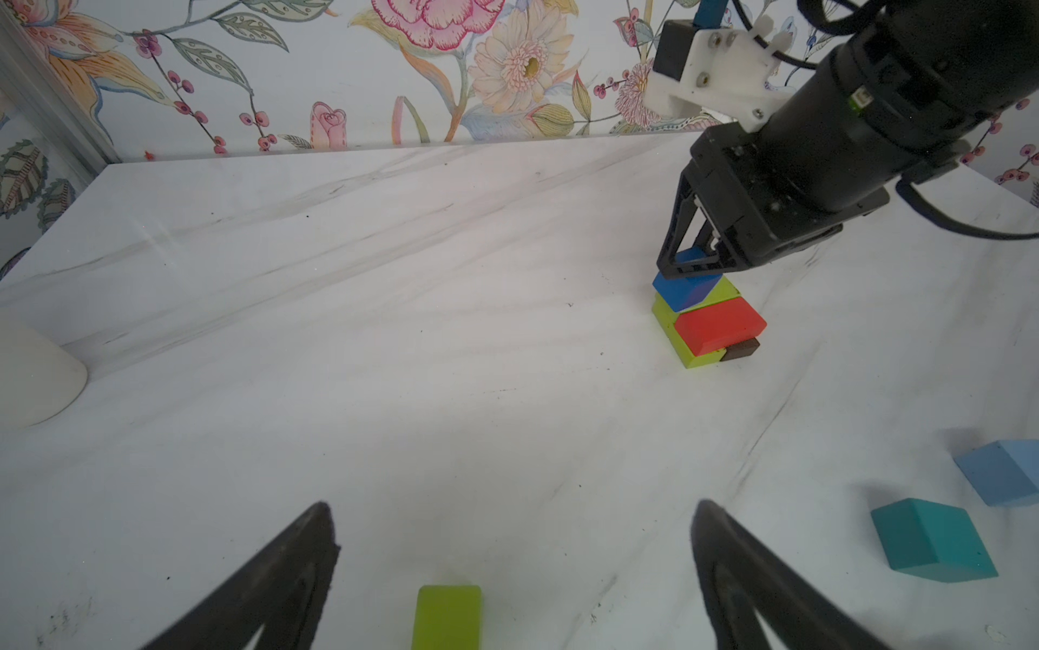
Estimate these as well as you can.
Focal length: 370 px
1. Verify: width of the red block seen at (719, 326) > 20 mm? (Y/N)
Y
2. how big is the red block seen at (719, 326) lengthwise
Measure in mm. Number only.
64
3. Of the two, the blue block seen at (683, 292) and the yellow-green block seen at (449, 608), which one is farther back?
blue block
